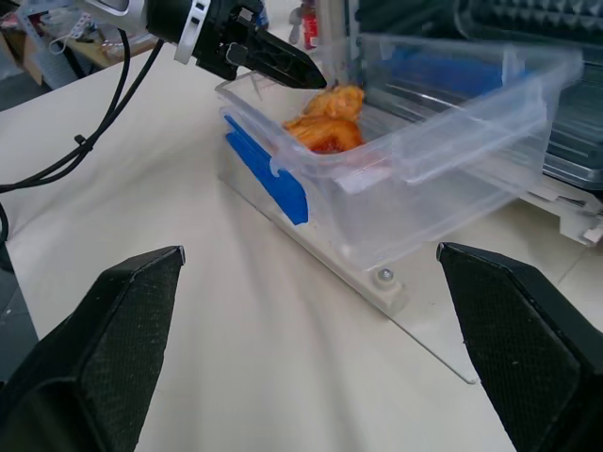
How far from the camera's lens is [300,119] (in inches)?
12.57

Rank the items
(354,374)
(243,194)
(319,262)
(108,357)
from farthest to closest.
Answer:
1. (243,194)
2. (319,262)
3. (354,374)
4. (108,357)

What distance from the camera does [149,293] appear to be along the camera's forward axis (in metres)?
0.079

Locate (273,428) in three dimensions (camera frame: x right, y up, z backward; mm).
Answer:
(-11, -109, -196)

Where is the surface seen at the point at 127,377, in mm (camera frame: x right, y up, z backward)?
(-30, -28, -68)

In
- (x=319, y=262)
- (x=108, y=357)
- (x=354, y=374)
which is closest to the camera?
(x=108, y=357)

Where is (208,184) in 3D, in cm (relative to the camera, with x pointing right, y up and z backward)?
(-8.3, 3.8, -36.6)

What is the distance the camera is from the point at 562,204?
0.742ft

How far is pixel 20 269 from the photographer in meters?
0.324

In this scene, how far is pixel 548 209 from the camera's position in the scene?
0.230 m

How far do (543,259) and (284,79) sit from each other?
228 mm

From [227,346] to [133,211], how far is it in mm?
186

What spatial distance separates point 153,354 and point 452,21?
437mm

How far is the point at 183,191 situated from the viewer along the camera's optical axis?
14.34 inches

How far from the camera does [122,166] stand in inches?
16.38

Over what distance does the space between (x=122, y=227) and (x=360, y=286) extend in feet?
0.746

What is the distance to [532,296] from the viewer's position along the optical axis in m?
0.067

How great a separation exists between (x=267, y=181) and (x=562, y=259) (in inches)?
7.49

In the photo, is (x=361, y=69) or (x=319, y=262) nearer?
(x=319, y=262)

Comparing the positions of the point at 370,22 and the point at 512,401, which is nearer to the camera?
the point at 512,401

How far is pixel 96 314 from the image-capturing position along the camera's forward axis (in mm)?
64

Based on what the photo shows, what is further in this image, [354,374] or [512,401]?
[354,374]

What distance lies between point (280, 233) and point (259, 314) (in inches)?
2.88
